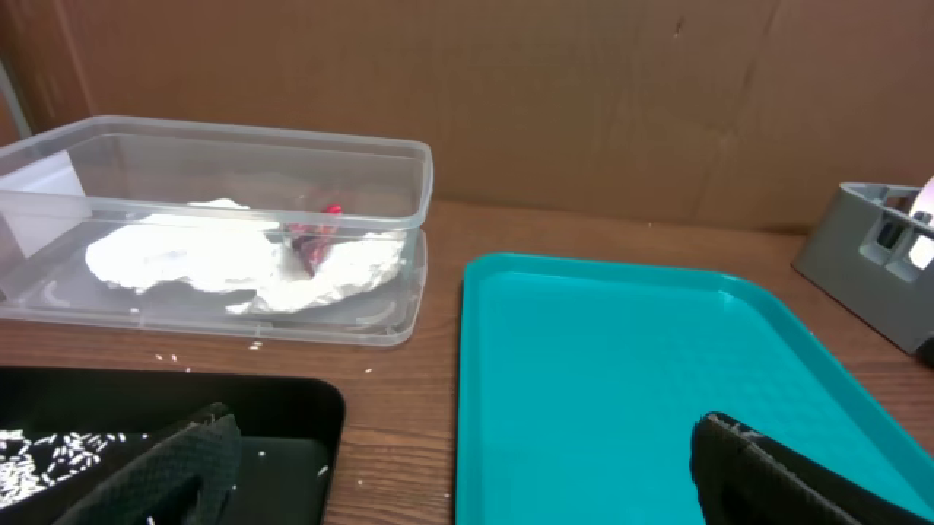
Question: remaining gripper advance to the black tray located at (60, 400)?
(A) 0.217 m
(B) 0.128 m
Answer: B

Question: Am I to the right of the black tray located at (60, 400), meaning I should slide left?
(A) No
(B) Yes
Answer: B

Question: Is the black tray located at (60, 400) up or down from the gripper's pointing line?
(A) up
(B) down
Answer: B

